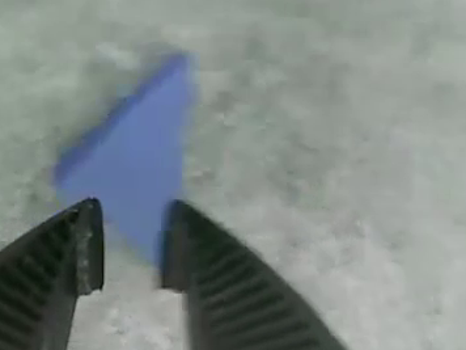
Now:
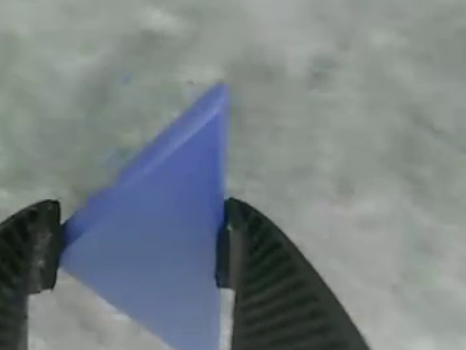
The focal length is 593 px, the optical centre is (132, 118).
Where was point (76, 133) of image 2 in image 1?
[36, 145]
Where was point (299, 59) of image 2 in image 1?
[213, 89]
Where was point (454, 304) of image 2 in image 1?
[312, 282]
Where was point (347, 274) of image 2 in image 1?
hidden
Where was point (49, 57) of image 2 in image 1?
[21, 81]
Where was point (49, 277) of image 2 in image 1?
on the gripper
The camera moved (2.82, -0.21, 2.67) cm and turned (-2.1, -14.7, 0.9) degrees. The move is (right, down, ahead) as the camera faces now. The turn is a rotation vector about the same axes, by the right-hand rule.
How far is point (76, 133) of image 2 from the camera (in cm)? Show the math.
Same point in image 1: (36, 145)
Lens distortion: small
With the camera's turn undone = (36, 145) rotated by (2.1, 14.7, -0.9) degrees = (189, 123)
Parallax in x = 189 - 76 = 113 px
Pixels from centre = 189 - 132 = 57 px
Depth = (focal length * move right - pixels from centre * move ahead) / parallax = (593 * 2.82 - 57 * 2.67) / 113 = (1672.26 - 152.19) / 113 = 1520.07 / 113 = 13.5 cm
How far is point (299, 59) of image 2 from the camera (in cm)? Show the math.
Same point in image 1: (213, 89)
Lens distortion: small
With the camera's turn undone = (213, 89) rotated by (2.1, 14.7, -0.9) degrees = (377, 62)
Parallax in x = 377 - 299 = 78 px
Pixels from centre = 377 - 132 = 245 px
Depth = (focal length * move right - pixels from centre * move ahead) / parallax = (593 * 2.82 - 245 * 2.67) / 78 = (1672.26 - 654.15) / 78 = 1018.11 / 78 = 13.1 cm
